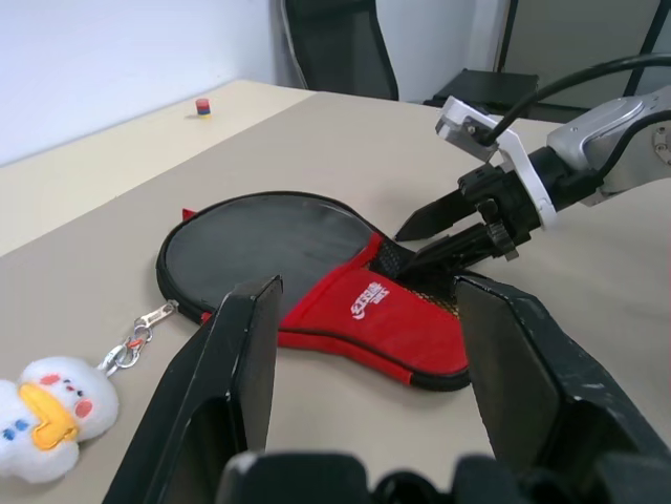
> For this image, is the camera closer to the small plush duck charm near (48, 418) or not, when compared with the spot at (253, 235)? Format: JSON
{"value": true}
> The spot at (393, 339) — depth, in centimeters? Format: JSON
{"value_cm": 26.3}
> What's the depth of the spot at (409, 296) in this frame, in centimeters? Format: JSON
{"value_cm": 29.1}
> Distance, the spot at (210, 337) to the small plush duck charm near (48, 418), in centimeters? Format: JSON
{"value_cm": 19.2}
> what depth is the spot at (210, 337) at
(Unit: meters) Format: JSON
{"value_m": 0.069}
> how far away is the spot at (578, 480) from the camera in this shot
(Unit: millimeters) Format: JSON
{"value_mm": 65}
